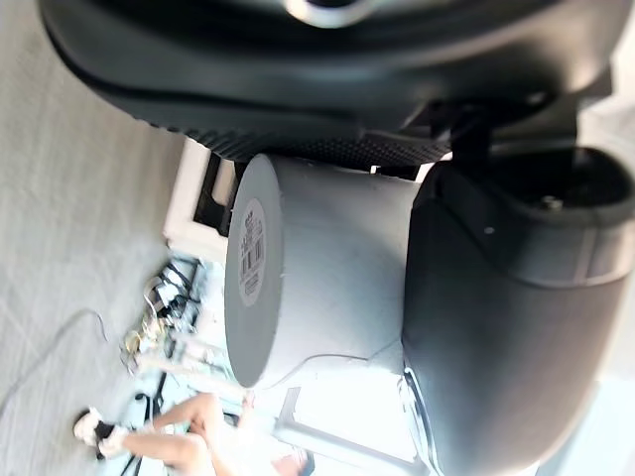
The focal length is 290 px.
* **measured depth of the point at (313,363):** 6 centimeters
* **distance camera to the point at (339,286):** 7 centimeters
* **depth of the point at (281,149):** 7 centimeters
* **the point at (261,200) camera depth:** 8 centimeters
